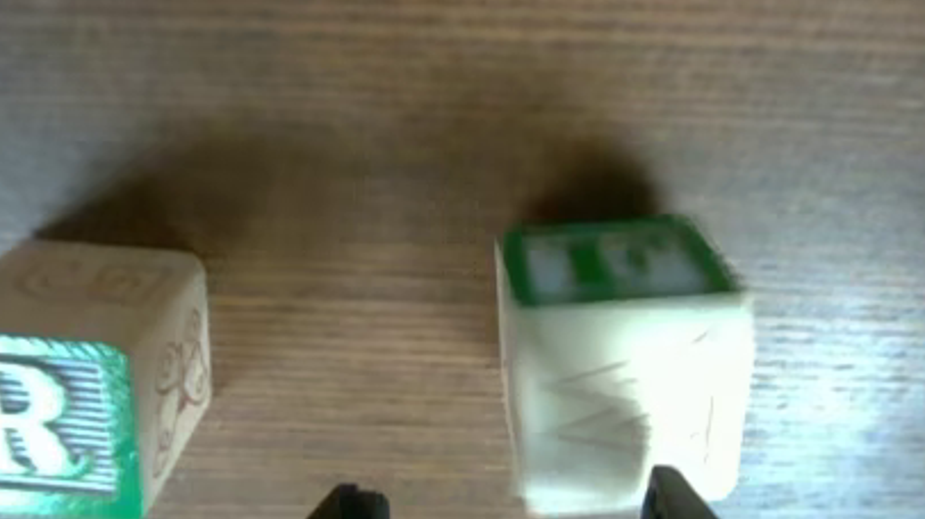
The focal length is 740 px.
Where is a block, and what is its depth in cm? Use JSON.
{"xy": [53, 363], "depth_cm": 9.5}
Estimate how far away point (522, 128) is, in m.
0.114
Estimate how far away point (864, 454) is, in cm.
14.0
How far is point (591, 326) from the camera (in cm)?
9.3
